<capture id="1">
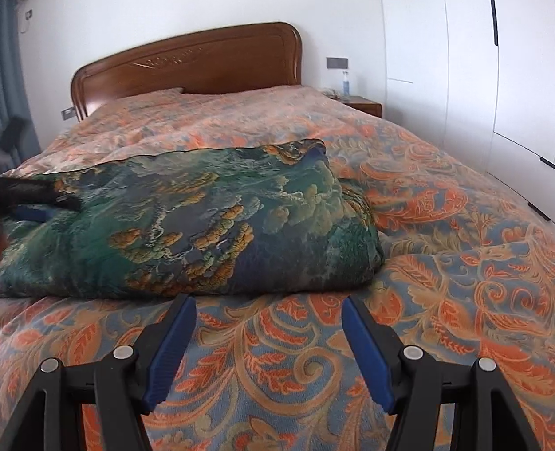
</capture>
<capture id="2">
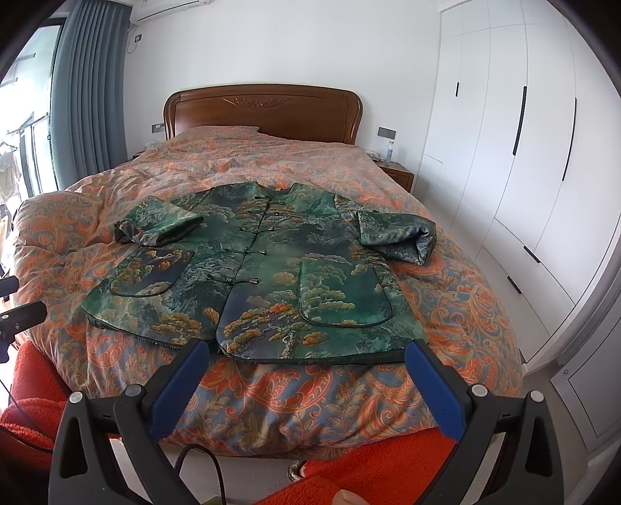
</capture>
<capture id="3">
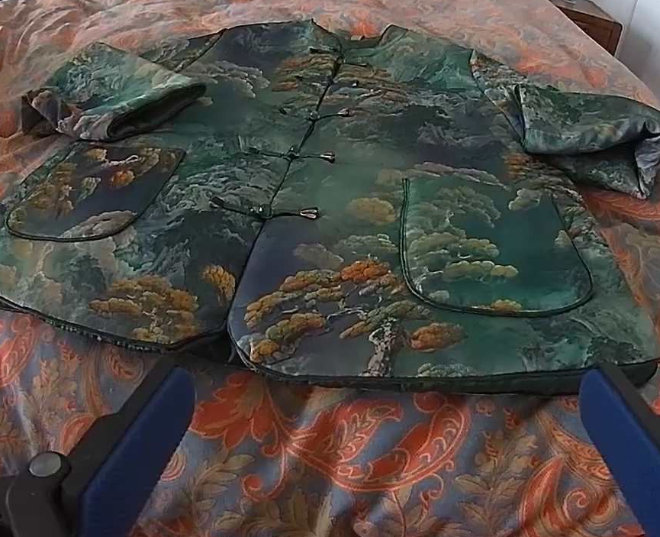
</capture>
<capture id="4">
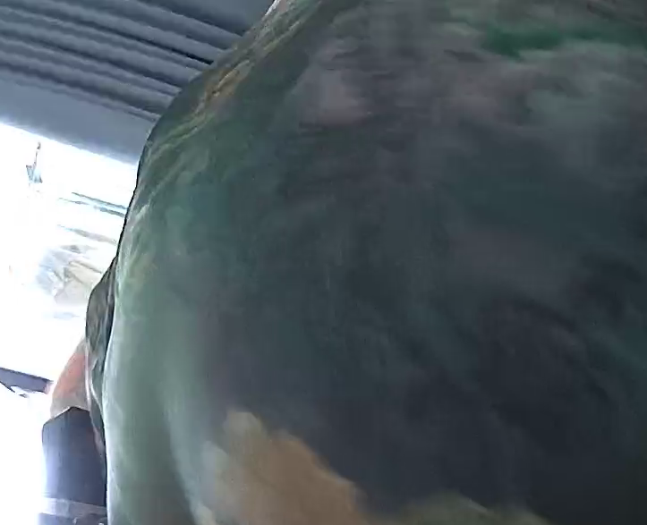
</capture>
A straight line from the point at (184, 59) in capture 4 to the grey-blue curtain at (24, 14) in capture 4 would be 75.1 cm long.
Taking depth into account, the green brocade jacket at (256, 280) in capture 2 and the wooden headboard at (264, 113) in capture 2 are 204.0 cm apart.
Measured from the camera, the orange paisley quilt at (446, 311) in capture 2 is 39.6 cm away.
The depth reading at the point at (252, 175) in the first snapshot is 32.2 cm.
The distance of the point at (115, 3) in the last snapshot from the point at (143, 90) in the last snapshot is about 48.5 cm.
